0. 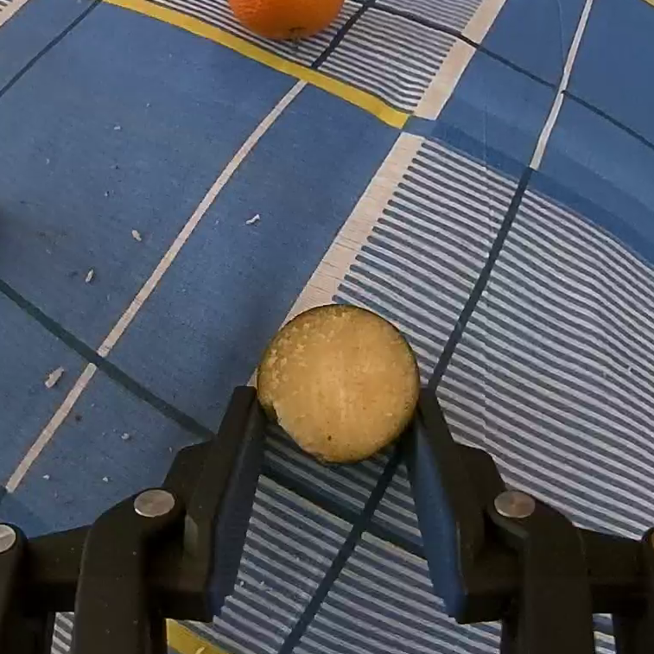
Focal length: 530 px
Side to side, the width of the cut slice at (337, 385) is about 3.4 cm.
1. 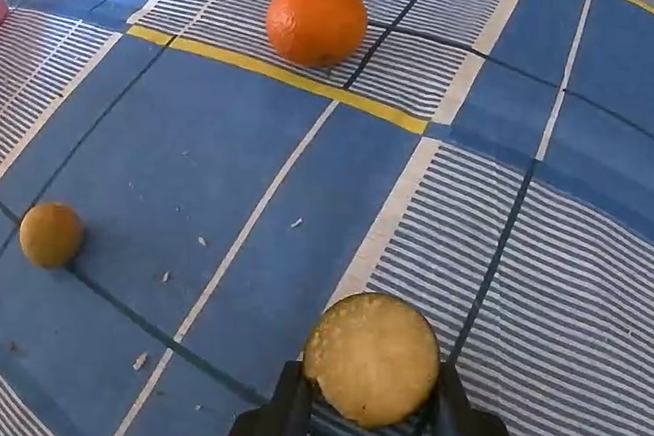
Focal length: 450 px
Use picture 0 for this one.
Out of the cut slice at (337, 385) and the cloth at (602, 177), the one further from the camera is the cloth.
